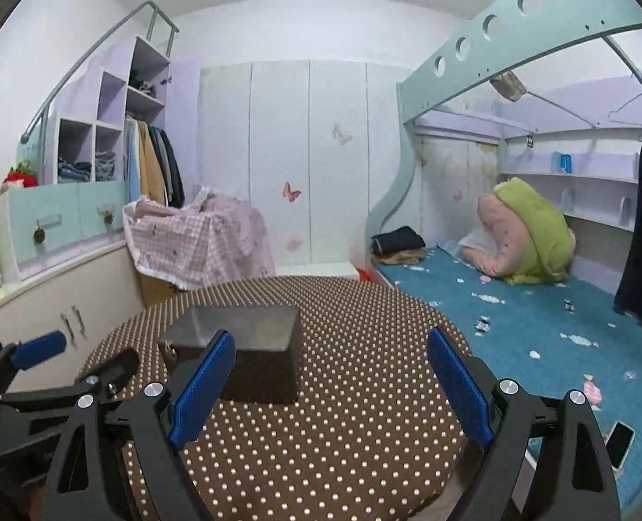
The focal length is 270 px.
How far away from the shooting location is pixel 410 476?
148mm

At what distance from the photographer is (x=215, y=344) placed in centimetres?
9.9

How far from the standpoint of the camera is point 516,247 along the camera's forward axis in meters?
1.14

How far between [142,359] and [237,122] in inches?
67.39

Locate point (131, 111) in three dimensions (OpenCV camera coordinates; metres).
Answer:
(-1.277, -0.995, 1.274)

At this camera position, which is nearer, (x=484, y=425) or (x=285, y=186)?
(x=484, y=425)

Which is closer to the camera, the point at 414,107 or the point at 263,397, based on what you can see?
the point at 263,397

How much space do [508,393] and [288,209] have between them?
1.79m

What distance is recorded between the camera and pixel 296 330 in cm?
27.3

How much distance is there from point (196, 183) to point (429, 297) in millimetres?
1550

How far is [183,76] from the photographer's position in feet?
4.51

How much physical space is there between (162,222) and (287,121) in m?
1.08

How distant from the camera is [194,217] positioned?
1033 mm

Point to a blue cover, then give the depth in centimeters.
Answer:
(530, 335), 72.4 centimeters

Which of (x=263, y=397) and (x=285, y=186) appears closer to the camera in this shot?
(x=263, y=397)

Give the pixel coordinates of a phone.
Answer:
[620,438]

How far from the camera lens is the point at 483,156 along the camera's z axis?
5.677ft

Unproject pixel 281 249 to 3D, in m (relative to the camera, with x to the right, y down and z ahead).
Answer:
(-0.272, -0.078, 1.849)

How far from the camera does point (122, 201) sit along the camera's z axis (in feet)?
3.51
